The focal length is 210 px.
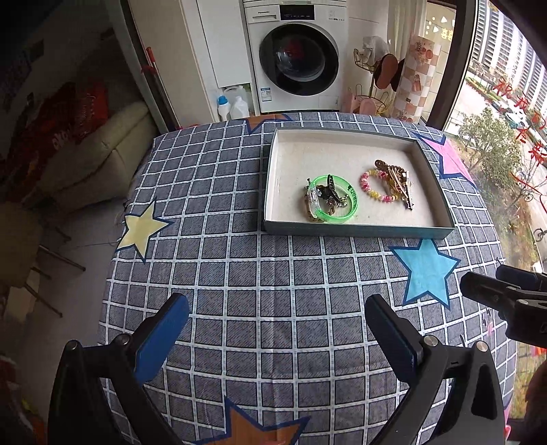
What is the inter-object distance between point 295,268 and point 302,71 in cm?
122.3

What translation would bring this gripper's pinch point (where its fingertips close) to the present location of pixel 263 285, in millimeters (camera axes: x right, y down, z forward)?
(-15, 29, 127)

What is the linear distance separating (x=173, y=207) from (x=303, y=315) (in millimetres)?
270

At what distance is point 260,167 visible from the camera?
0.357m

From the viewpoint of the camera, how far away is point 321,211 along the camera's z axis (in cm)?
27.7

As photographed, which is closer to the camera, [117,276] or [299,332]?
[299,332]

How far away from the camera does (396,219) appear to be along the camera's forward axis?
282 millimetres

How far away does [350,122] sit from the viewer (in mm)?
405

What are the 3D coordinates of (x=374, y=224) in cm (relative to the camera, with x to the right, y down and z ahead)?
(14.3, -1.5, 28.2)

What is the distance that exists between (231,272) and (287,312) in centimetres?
8.9

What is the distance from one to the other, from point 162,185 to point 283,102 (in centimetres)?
124.4

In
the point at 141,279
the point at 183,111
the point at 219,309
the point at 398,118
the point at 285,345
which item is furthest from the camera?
the point at 183,111

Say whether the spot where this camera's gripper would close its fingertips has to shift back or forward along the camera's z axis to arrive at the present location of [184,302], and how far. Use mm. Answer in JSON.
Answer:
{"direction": "back", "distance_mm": 26}

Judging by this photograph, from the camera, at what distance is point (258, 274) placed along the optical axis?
266 mm

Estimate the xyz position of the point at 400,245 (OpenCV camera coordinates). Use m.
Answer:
(0.179, 0.017, 0.265)

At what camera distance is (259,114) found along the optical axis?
1376 millimetres

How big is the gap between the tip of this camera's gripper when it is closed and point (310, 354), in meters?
0.138

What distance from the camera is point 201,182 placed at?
1.164 ft

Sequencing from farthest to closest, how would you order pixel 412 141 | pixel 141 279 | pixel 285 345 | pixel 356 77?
pixel 356 77, pixel 412 141, pixel 141 279, pixel 285 345

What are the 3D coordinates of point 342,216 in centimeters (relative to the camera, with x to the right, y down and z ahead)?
(9.6, -2.5, 29.2)

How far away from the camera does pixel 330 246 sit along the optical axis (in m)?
0.275

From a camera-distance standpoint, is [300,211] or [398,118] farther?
[398,118]

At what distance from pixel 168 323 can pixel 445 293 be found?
0.329m

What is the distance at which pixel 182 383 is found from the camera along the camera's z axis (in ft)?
0.657

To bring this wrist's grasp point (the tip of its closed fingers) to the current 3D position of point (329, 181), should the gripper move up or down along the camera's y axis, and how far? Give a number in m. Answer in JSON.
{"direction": "up", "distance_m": 0.108}

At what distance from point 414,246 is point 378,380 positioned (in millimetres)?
193
